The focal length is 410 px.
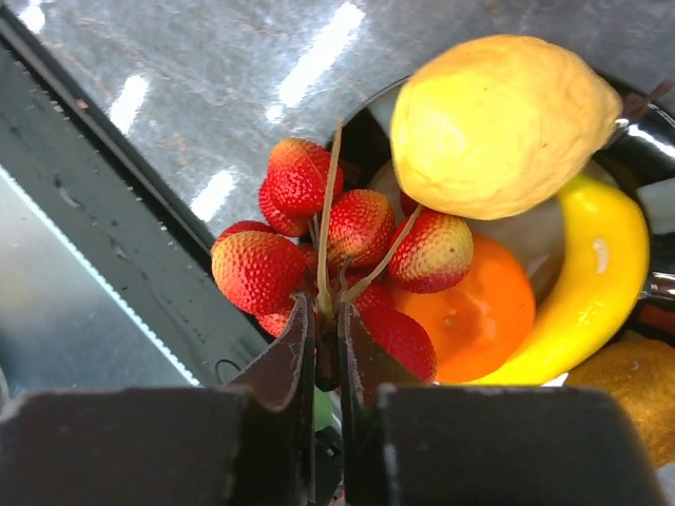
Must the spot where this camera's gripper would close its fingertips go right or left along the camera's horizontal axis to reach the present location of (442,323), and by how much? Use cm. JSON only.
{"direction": "right", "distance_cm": 5.2}

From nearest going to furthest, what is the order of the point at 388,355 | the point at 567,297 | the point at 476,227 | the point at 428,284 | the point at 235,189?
the point at 388,355
the point at 428,284
the point at 567,297
the point at 476,227
the point at 235,189

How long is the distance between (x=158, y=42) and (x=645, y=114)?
0.29 meters

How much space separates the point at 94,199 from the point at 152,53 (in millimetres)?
154

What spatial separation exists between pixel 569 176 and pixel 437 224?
52mm

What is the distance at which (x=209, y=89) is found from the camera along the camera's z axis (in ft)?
0.92

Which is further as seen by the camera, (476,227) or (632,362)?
(476,227)

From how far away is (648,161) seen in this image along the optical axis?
0.601ft

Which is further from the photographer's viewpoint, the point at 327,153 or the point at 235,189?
the point at 235,189

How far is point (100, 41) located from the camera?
30.1 cm

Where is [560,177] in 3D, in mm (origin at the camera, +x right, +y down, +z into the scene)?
(81, -28, 148)

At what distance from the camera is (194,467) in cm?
3.9

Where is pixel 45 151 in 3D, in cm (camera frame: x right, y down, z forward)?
(-26.4, -9.4, 37.2)

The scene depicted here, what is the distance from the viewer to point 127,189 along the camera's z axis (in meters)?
0.35

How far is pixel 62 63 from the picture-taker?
0.33 meters

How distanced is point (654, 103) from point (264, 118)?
0.689ft

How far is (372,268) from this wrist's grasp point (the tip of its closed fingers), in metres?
0.04

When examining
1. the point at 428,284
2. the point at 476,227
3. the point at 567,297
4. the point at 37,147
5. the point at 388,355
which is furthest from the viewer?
the point at 37,147

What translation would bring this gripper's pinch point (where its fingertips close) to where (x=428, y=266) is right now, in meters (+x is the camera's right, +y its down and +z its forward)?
(0.041, -0.016, 0.023)

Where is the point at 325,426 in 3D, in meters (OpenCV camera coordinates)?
(-0.009, 0.155, 0.369)

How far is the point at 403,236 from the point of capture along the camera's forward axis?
0.18 meters

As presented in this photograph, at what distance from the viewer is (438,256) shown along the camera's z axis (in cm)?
17.1

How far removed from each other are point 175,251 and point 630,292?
32.4 cm

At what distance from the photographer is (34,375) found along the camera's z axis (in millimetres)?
570

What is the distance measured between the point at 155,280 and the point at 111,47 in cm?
19.5

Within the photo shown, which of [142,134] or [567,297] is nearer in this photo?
[567,297]

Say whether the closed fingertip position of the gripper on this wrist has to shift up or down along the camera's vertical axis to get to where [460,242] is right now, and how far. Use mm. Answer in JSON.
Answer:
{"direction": "up", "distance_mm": 25}
